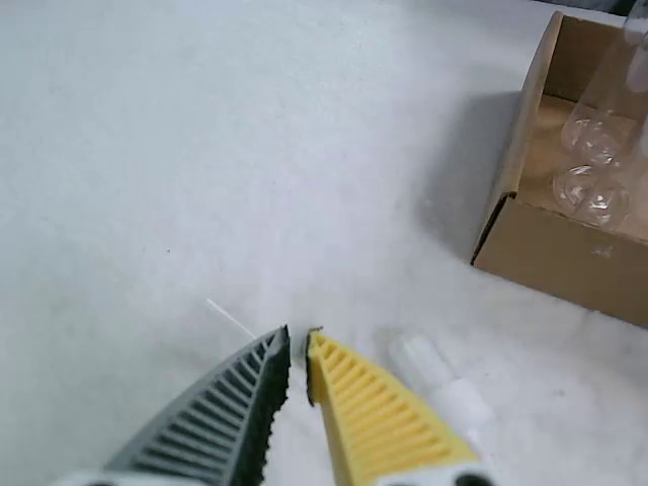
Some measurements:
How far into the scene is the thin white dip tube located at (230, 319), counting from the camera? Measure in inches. 8.4
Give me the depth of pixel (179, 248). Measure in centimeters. 23.6
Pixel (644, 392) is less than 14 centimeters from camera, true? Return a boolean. false
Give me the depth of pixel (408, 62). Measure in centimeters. 32.9
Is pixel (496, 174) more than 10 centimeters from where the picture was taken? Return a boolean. true
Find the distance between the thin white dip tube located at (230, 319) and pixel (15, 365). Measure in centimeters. 9.3
